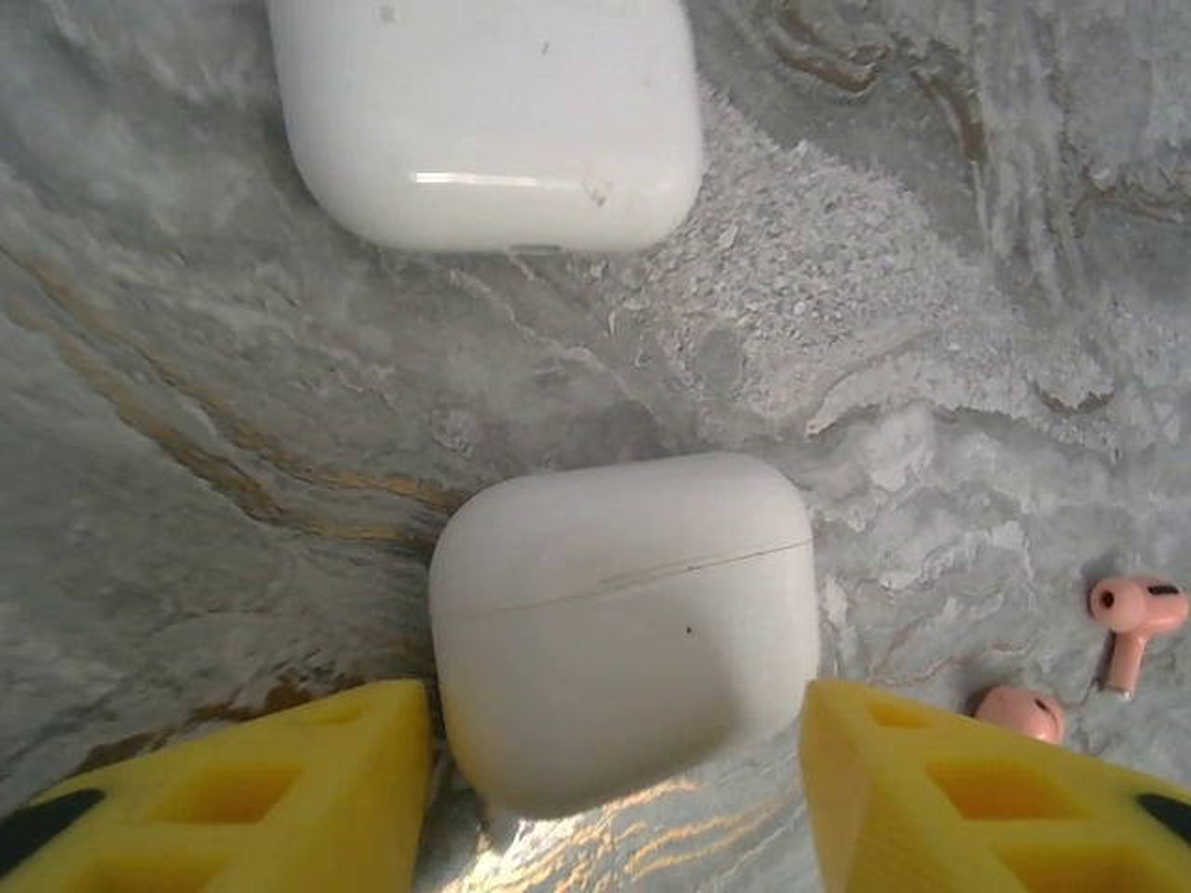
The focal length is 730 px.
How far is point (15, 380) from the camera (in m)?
0.079
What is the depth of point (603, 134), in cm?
9.7
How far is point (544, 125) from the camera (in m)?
0.092
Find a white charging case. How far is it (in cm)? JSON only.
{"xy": [456, 125], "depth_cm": 8.7}
